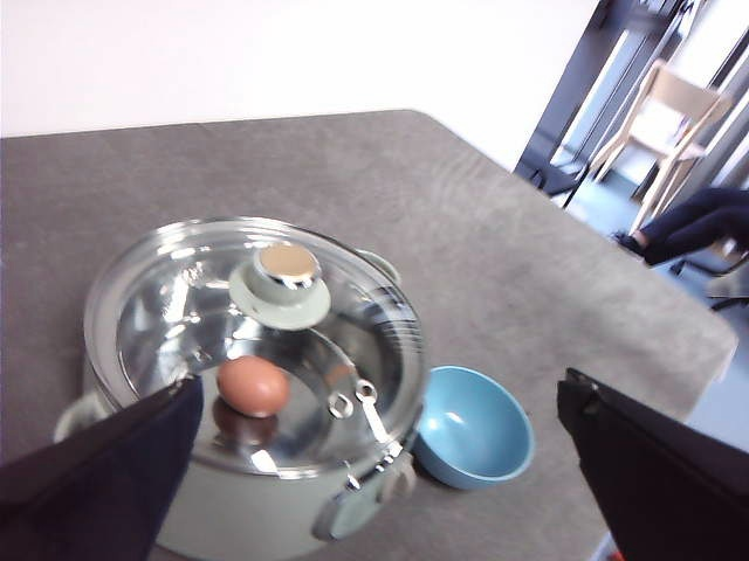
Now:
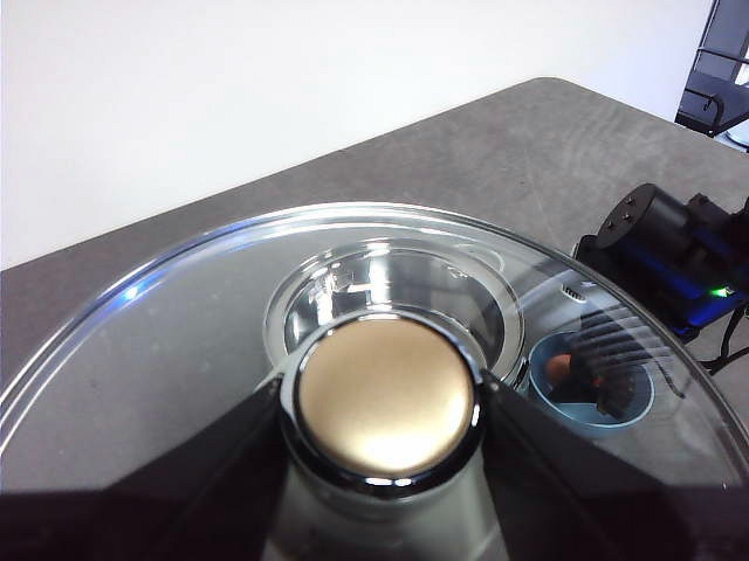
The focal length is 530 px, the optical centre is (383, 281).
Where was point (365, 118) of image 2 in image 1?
[234, 96]
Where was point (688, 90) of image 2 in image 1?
[523, 160]
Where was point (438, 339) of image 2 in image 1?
moved
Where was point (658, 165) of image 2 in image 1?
[514, 216]
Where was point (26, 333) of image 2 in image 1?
out of view
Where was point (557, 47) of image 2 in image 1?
[432, 85]
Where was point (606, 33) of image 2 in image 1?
[473, 86]
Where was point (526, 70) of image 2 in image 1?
[401, 98]
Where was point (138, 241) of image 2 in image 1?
out of view
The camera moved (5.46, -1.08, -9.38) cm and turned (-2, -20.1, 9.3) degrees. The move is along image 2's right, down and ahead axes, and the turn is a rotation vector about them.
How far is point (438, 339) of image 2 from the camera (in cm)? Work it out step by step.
Same point in image 1: it moved, so can't triangulate
Estimated depth ≈ 11.3 cm
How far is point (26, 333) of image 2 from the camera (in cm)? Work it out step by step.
Same point in image 1: out of view, so can't triangulate
Estimated depth ≈ 68.3 cm
